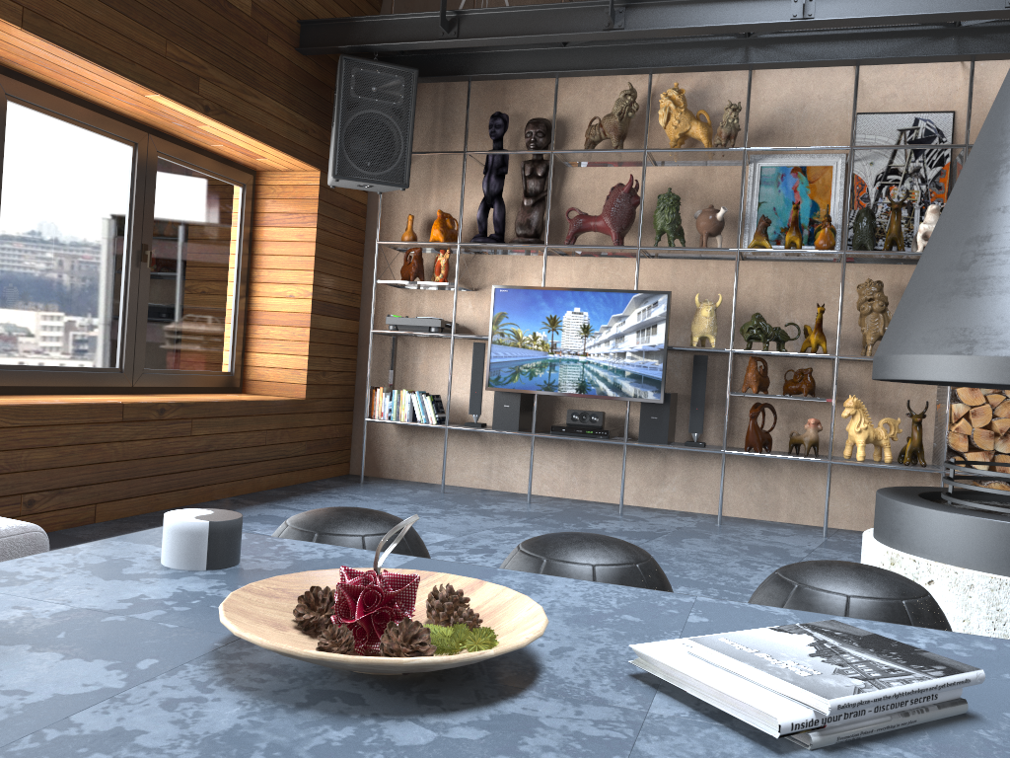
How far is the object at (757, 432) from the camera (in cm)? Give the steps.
Edges: (766, 402), (757, 453)
Physical size ~ 29.3 cm
Apparent size = sqrt((766 - 757)**2 + (453 - 402)**2) = 52 px
Focal length ~ 870 px
Distance = focal length * physical size / apparent size = 870 * 29.3 / 52 = 490.2 cm
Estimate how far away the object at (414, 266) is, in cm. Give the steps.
Edges: (412, 248), (412, 281)
Physical size ~ 21.7 cm
Apparent size = 281 - 248 = 33 px
Distance = focal length * physical size / apparent size = 870 * 21.7 / 33 = 572.1 cm
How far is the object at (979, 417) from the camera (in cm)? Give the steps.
Edges: (981, 404), (981, 428)
Physical size ~ 12.3 cm
Apparent size = 428 - 404 = 24 px
Distance = focal length * physical size / apparent size = 870 * 12.3 / 24 = 445.9 cm
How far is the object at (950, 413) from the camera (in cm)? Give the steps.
Edges: (935, 408), (970, 408)
Physical size ~ 18.8 cm
Apparent size = 970 - 935 = 35 px
Distance = focal length * physical size / apparent size = 870 * 18.8 / 35 = 467.3 cm
